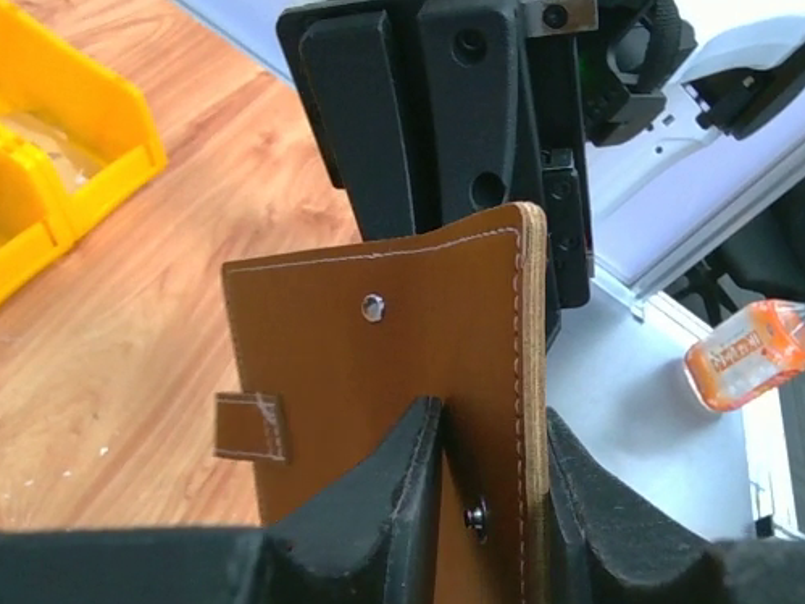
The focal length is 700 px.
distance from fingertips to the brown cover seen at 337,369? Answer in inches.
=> 1.8
